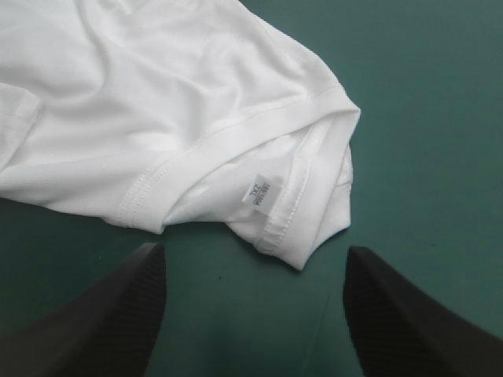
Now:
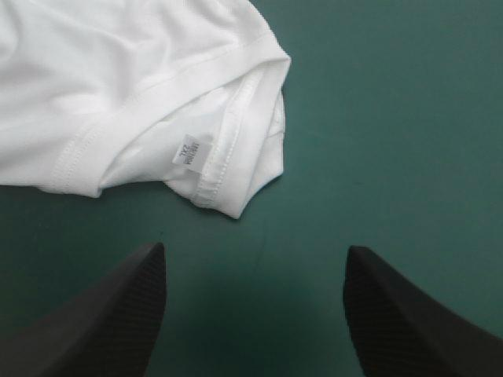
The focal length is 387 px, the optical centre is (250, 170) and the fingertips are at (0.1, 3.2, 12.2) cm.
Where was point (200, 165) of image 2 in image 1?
[269, 207]
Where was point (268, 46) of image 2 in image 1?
[337, 98]
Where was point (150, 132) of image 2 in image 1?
[218, 172]
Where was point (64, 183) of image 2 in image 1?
[131, 216]
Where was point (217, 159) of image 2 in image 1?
[286, 203]
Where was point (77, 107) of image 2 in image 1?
[151, 144]
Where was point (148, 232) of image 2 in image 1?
[205, 276]
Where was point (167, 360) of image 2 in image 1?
out of view
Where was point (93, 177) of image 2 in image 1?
[159, 212]
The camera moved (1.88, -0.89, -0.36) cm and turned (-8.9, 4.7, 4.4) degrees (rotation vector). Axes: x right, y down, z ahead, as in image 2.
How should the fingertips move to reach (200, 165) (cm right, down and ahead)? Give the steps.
Same point in image 1: (269, 207)
Lens distortion: small
Corrected for the turn = (269, 207) rotated by (8.9, -4.7, -4.4) degrees = (238, 146)
Disparity in x = 238 − 200 = 38 px
Pixels from centre = 238 − 250 = -12 px
Depth = (focal length × move right − pixels from centre × move ahead) / disparity = (387 × 1.88 − (-12) × (-0.36)) / 38 = (727.56 − 4.32) / 38 = 723.24 / 38 = 19.0 cm
Right of the camera = (x − centre x) × depth / focal length = (200 − 250) × 19.0 / 387 = -2.5 cm
Down from the camera = (y − centre y) × depth / focal length = (165 − 170) × 19.0 / 387 = -0.2 cm
Offset = (right, down, depth) − fingertips = (-2.5, -0.2, 19.0) − (0.1, 3.2, 12.2) = (-2.6, -3.4, 6.8) cm
Between the fingers? no
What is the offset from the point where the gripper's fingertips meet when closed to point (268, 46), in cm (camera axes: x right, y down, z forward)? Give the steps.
Same point in image 1: (337, 98)
Lens distortion: small
Corrected for the turn = (337, 98) rotated by (8.9, -4.7, -4.4) degrees = (299, 29)
Disparity in x = 299 − 268 = 31 px
Pixels from centre = 299 − 250 = 49 px
Depth = (focal length × move right − pixels from centre × move ahead) / disparity = (387 × 1.88 − 49 × (-0.36)) / 31 = (727.56 − (-17.64)) / 31 = 745.2 / 31 = 24.0 cm
Right of the camera = (x − centre x) × depth / focal length = (268 − 250) × 24.0 / 387 = 1.1 cm
Down from the camera = (y − centre y) × depth / focal length = (46 − 170) × 24.0 / 387 = -7.7 cm
Offset = (right, down, depth) − fingertips = (1.1, -7.7, 24.0) − (0.1, 3.2, 12.2) = (1.0, -10.9, 11.8) cm
Between the fingers? no
